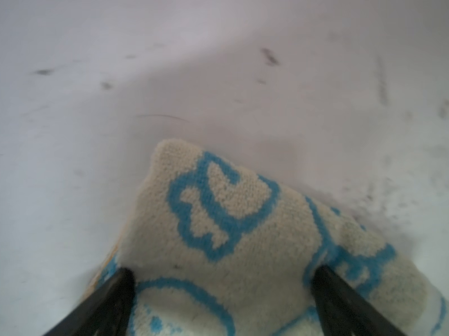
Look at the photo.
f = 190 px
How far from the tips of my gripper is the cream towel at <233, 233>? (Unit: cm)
2.2

